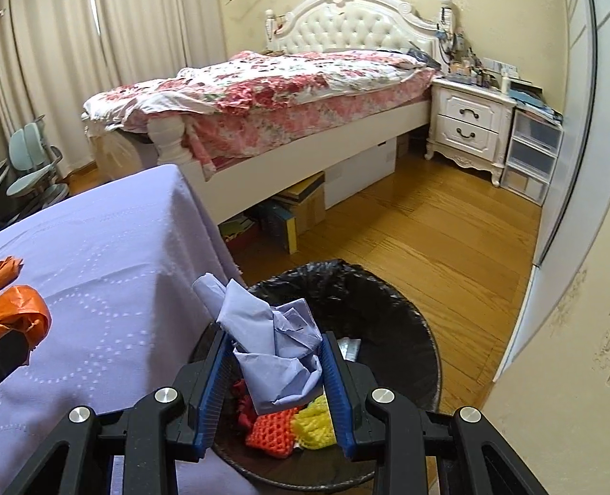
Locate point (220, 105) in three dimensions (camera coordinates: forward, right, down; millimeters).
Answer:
(667, -205, -364)

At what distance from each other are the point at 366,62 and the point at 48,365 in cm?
163.3

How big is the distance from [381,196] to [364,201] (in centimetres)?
11.2

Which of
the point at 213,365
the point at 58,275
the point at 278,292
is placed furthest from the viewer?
the point at 278,292

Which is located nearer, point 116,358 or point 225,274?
point 116,358

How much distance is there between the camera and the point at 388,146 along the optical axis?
1.484 m

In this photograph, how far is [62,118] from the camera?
1842 mm

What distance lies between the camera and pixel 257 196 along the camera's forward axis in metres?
0.961

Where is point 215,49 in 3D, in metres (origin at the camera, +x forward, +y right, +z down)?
(2.668, -0.933, -2.252)

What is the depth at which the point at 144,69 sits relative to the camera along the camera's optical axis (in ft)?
7.331

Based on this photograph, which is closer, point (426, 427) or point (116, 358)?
point (426, 427)

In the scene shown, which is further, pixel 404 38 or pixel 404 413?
pixel 404 38

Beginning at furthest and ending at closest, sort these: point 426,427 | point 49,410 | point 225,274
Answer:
1. point 225,274
2. point 49,410
3. point 426,427

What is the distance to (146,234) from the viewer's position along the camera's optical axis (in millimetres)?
257

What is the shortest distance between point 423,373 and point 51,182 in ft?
9.354

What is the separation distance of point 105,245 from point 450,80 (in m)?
1.962

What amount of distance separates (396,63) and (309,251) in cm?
110.8

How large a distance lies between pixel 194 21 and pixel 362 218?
2.880 metres

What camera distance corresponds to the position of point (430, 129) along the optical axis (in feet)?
5.513

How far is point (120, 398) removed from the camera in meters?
0.129

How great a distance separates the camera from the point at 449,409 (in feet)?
2.061

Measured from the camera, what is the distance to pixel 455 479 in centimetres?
4.9

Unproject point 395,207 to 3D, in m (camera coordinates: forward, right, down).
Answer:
(1.365, 0.435, -0.196)
